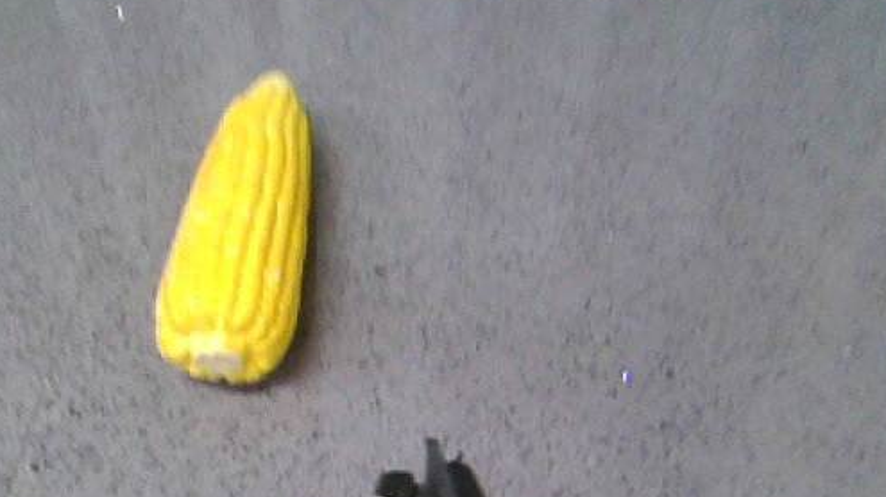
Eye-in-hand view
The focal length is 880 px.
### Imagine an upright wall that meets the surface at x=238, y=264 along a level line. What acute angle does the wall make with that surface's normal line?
Around 11°.

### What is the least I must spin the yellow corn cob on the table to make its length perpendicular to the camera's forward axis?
Around 88°.

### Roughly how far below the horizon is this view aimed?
Around 43°.

